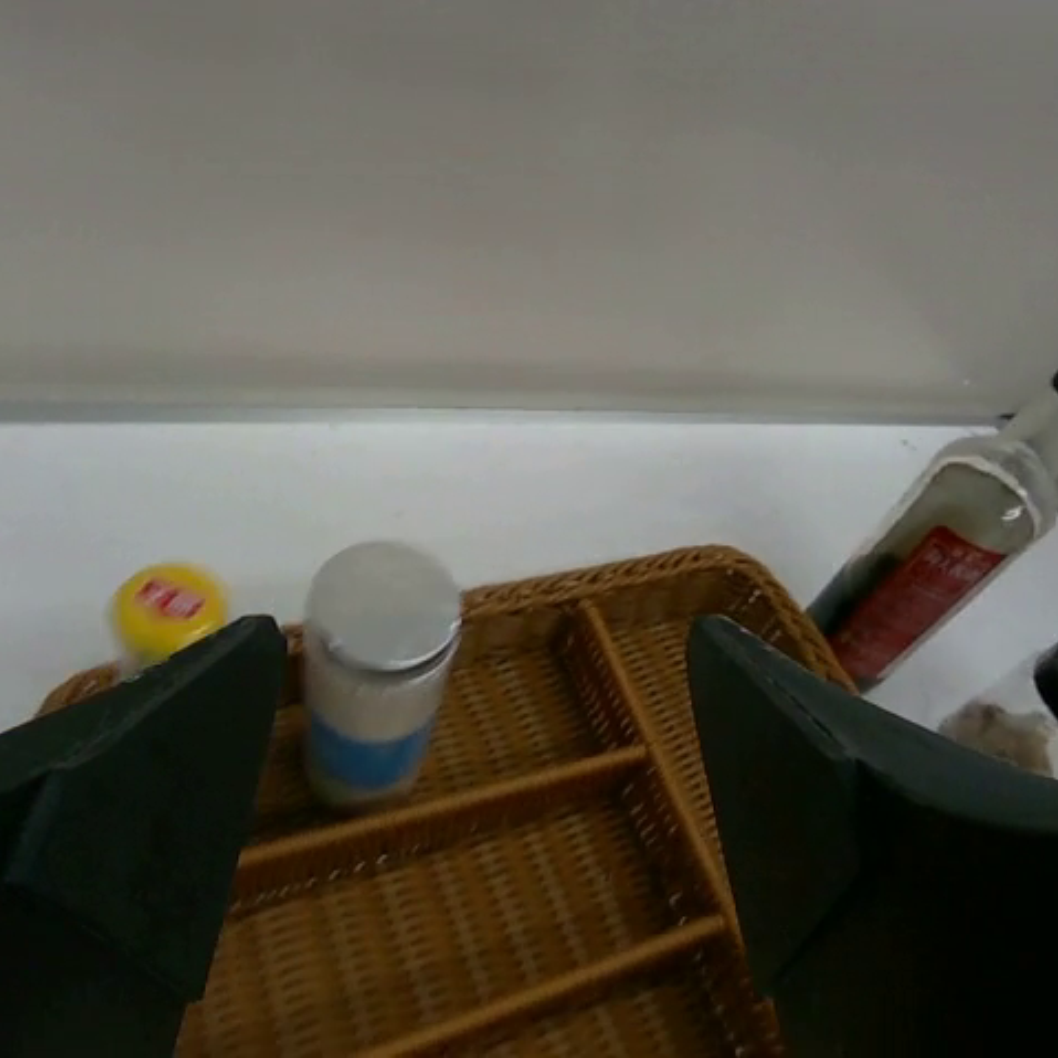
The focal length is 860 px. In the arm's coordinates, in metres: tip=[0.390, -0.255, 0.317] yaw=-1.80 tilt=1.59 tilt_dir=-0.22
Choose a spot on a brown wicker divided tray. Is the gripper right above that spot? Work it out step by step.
Brown wicker divided tray: pixel (535, 908)
Spot straight below the gripper: (339, 1014)
Error right in the picture ~ 0.088 m
Error up in the picture ~ 0.050 m
Picture right, in the arm's axes = (cos(yaw), sin(yaw)) = (cos(-1.80), sin(-1.80)) = (-0.227, -0.974)
Picture up, in the arm's axes = (-sin(yaw), cos(yaw)) = (0.974, -0.227)
Move = error right * picture right + error up * picture up = 0.088 * (-0.227, -0.974) + 0.050 * (0.974, -0.227) = (0.029, -0.097) m
Target = tip + move = (0.390, -0.255) + (0.029, -0.097) = (0.419, -0.352) m
Distance to move = sqrt(0.029**2 + (-0.097)**2) = 0.101 m
Lined up (within 0.02 m)? 0.101 >= 0.02, so no
